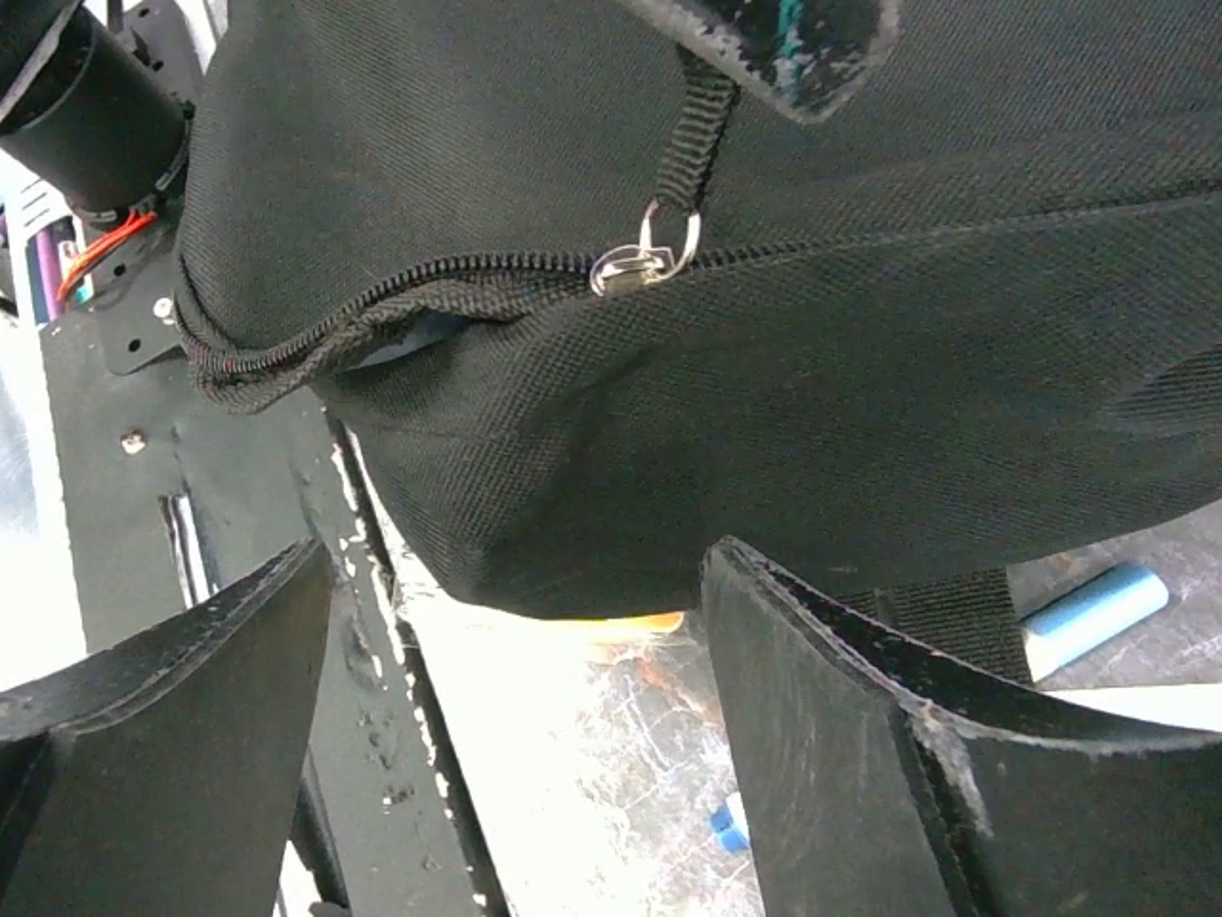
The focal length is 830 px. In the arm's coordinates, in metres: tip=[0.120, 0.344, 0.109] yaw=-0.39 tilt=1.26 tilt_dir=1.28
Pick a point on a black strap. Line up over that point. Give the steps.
Black strap: pixel (953, 612)
Going straight down, the gripper lands at: (543, 575)
Gap right in the picture ≈ 0.085 m
Gap up in the picture ≈ 0.000 m
Picture right, in the arm's axes = (cos(yaw), sin(yaw)) = (cos(-0.39), sin(-0.39)) = (0.925, -0.380)
Picture up, in the arm's axes = (-sin(yaw), cos(yaw)) = (0.380, 0.925)
Move = gap right × picture right + gap up × picture up = 0.085 × (0.925, -0.380) + 0.000 × (0.380, 0.925) = (0.079, -0.032) m
New position = tip + move = (0.120, 0.344) + (0.079, -0.032) = (0.199, 0.312) m
Distance to move = √(0.079² + (-0.032)²) = 0.085 m
Lined up to begin with (within 0.02 m)? 0.085 ≥ 0.02, so no
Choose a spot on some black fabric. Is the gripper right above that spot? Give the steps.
Black fabric: pixel (982, 352)
Going straight down, the gripper lands at: (543, 575)
Gap right in the picture ≈ 0.079 m
Gap up in the picture ≈ 0.026 m
Picture right, in the arm's axes = (cos(yaw), sin(yaw)) = (cos(-0.39), sin(-0.39)) = (0.925, -0.380)
Picture up, in the arm's axes = (-sin(yaw), cos(yaw)) = (0.380, 0.925)
Move = gap right × picture right + gap up × picture up = 0.079 × (0.925, -0.380) + 0.026 × (0.380, 0.925) = (0.083, -0.006) m
New position = tip + move = (0.120, 0.344) + (0.083, -0.006) = (0.203, 0.338) m
Distance to move = √(0.083² + (-0.006)²) = 0.083 m
Lined up (within 0.02 m)? 0.083 ≥ 0.02, so no
